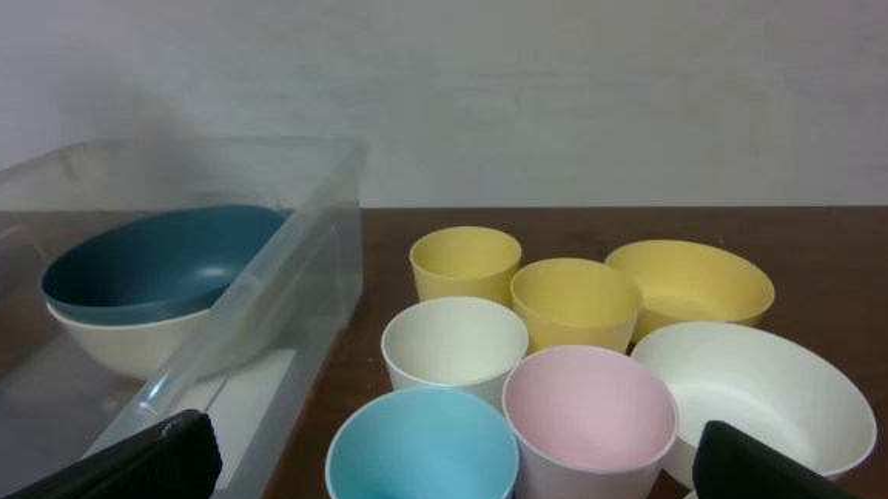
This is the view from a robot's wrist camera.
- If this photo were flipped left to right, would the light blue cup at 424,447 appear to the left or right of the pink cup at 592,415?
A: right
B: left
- A
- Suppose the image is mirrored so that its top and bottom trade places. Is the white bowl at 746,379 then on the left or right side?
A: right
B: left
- A
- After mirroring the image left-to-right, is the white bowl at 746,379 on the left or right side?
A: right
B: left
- B
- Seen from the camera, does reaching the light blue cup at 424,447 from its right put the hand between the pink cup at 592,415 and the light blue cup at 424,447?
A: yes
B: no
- A
